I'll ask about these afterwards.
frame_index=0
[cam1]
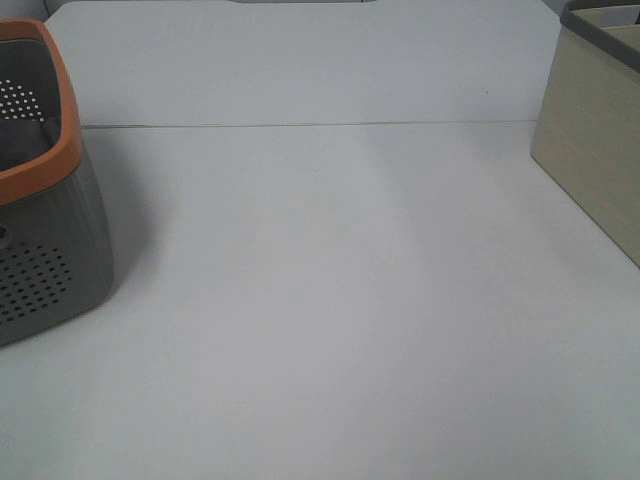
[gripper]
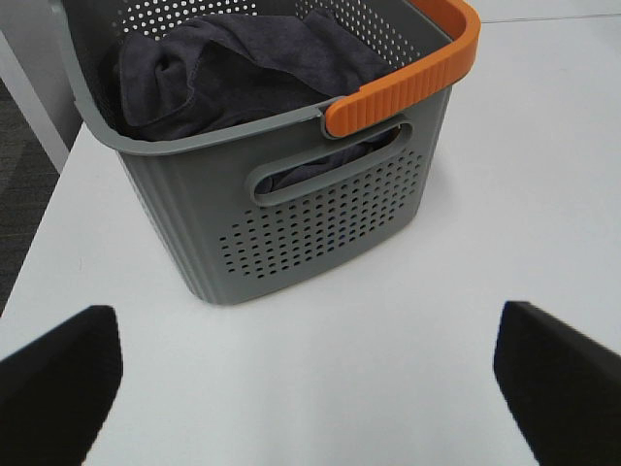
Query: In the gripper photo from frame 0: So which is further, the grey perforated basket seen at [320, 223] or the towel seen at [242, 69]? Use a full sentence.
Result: Of the grey perforated basket seen at [320, 223] and the towel seen at [242, 69], the more remote from the camera is the towel.
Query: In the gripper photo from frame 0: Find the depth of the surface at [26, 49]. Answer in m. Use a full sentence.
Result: The picture puts the surface at [26, 49] at a depth of 0.519 m.
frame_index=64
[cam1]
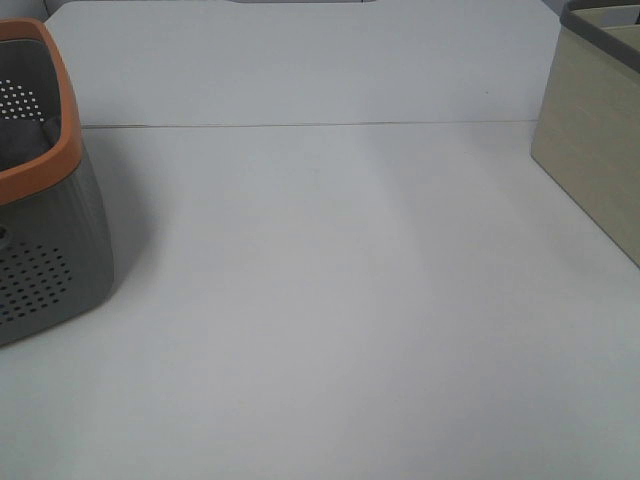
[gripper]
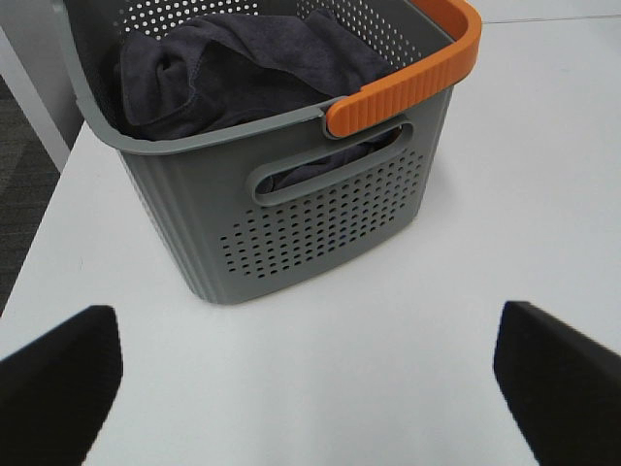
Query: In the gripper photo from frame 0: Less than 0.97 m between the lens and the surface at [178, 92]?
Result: yes
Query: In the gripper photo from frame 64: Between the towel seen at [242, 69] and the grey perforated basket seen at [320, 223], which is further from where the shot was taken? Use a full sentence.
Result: Between the grey perforated basket seen at [320, 223] and the towel seen at [242, 69], the one lying at greater depth is the towel.
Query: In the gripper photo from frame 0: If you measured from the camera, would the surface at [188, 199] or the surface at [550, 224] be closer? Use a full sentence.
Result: Of the surface at [188, 199] and the surface at [550, 224], nearest the camera position is the surface at [188, 199].
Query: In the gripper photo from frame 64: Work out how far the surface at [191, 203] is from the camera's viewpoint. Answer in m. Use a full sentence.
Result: Relative to the camera, the surface at [191, 203] sits at a depth of 0.291 m.
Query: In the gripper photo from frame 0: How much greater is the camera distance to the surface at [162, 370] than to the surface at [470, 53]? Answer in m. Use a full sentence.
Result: Along the optical axis, the surface at [162, 370] lies beyond the surface at [470, 53] by 0.065 m.
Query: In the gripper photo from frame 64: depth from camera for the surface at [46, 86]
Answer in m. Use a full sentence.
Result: As far as I can tell, the surface at [46, 86] is 0.550 m from the camera.
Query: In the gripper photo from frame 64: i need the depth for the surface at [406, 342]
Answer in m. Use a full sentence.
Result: The scene depth at the surface at [406, 342] is 0.379 m.
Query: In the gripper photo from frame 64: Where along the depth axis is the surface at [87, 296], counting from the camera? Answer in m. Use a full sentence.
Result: The distance between the camera and the surface at [87, 296] comes out to 0.417 m.
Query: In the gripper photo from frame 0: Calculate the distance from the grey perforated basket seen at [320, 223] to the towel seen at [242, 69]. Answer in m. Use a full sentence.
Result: The grey perforated basket seen at [320, 223] and the towel seen at [242, 69] sit about 0.168 m from each other.
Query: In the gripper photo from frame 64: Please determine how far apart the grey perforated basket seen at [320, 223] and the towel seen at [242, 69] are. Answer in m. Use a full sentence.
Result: The distance separating the grey perforated basket seen at [320, 223] and the towel seen at [242, 69] is roughly 0.168 m.
